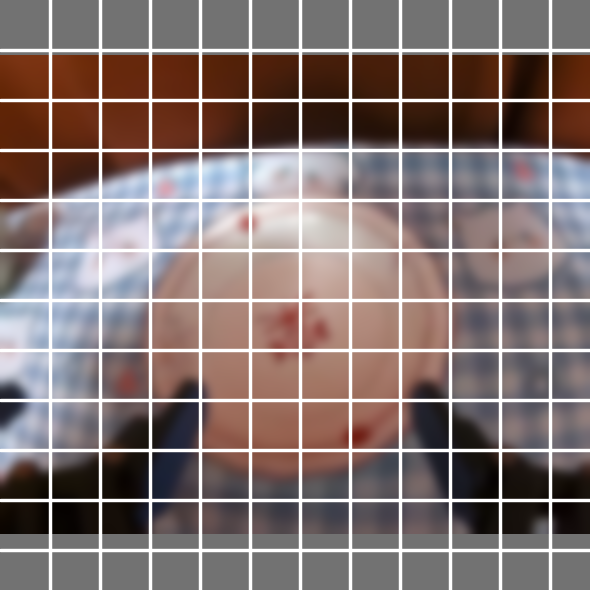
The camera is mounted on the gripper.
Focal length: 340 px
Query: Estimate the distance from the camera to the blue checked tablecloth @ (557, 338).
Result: 17.8 centimetres
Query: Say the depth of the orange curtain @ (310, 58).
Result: 22.1 centimetres
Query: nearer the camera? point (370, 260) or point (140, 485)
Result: point (140, 485)
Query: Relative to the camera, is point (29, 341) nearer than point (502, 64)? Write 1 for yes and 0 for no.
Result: 0
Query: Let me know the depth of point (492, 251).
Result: 22.0 centimetres
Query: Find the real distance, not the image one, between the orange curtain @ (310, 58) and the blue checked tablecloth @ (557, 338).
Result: 27.7 centimetres
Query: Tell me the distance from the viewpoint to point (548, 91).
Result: 20.0 centimetres
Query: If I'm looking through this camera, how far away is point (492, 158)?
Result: 24.6 centimetres
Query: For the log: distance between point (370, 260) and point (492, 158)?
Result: 16.4 centimetres
